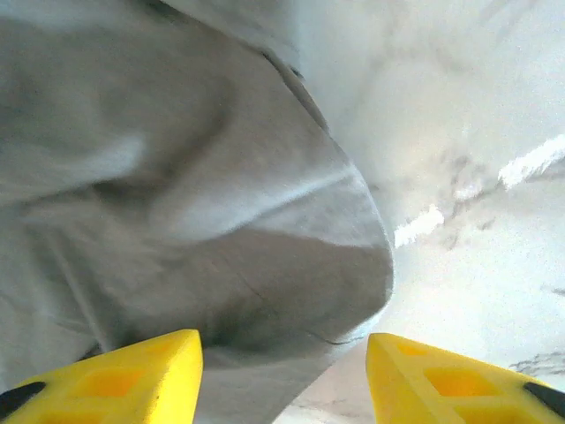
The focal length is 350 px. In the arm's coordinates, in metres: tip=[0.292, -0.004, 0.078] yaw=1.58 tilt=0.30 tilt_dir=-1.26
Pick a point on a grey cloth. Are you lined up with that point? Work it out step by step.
Grey cloth: at (179, 190)
Going straight down, the gripper lands at: (327, 230)
Gap right in the picture ~ -0.056 m
Gap up in the picture ~ 0.020 m
Picture right, in the arm's axes = (cos(yaw), sin(yaw)) = (cos(1.58), sin(1.58)) = (-0.009, 1.000)
Picture up, in the arm's axes = (-sin(yaw), cos(yaw)) = (-1.000, -0.009)
Move = gap right * picture right + gap up * picture up = -0.056 * (-0.009, 1.000) + 0.020 * (-1.000, -0.009) = (-0.019, -0.056) m
Target = tip + move = (0.292, -0.004) + (-0.019, -0.056) = (0.273, -0.060) m
Distance to move = sqrt((-0.019)**2 + (-0.056)**2) = 0.059 m
Lined up (within 0.02 m)? 0.059 >= 0.02, so no
